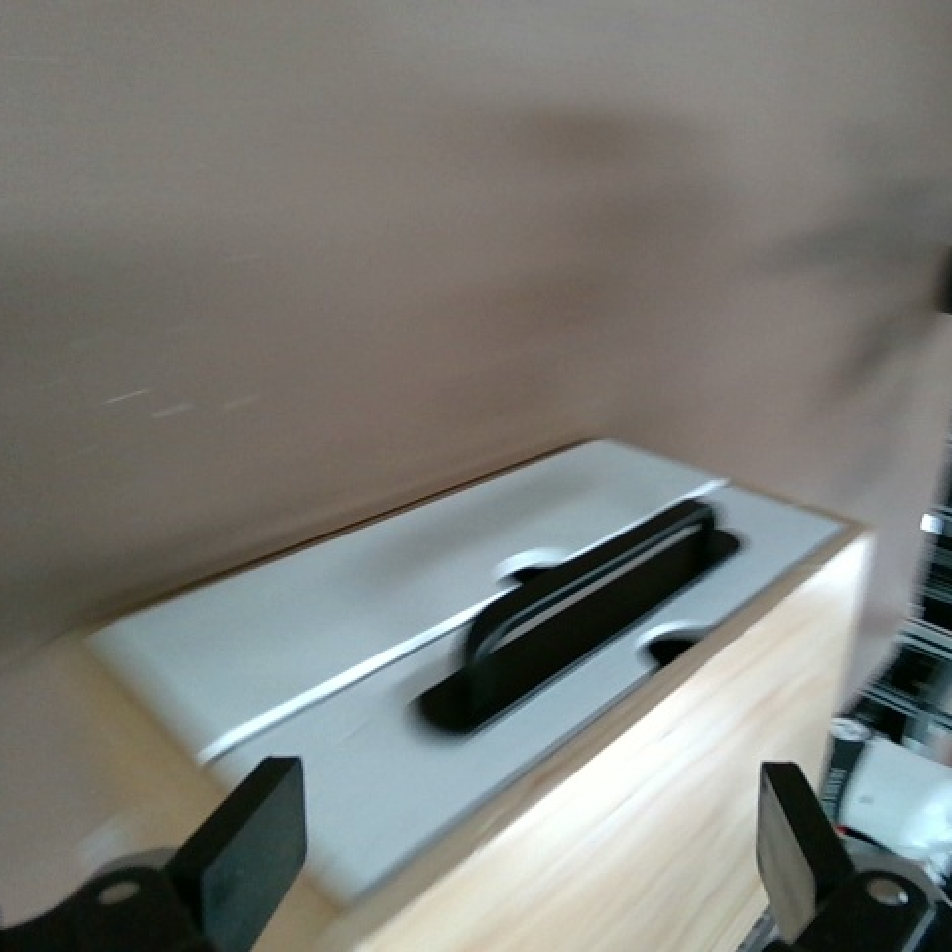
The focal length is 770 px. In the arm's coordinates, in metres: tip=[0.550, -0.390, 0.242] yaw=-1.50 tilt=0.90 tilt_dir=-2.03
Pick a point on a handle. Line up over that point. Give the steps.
Handle: at (588, 605)
Spot straight below the gripper: (117, 455)
Gap right in the image ~ 0.114 m
Gap up in the image ~ -0.064 m
Image right, in the arm's axes = (cos(yaw), sin(yaw)) = (cos(-1.50), sin(-1.50)) = (0.071, -0.997)
Image up, in the arm's axes = (-sin(yaw), cos(yaw)) = (0.997, 0.071)
Move = gap right * image right + gap up * image up = 0.114 * (0.071, -0.997) + (-0.064) * (0.997, 0.071) = (-0.056, -0.118) m
New position = tip + move = (0.550, -0.390) + (-0.056, -0.118) = (0.494, -0.508) m
Distance to move = sqrt((-0.056)**2 + (-0.118)**2) = 0.131 m
Already lined up (within 0.02 m)? 0.131 >= 0.02, so no
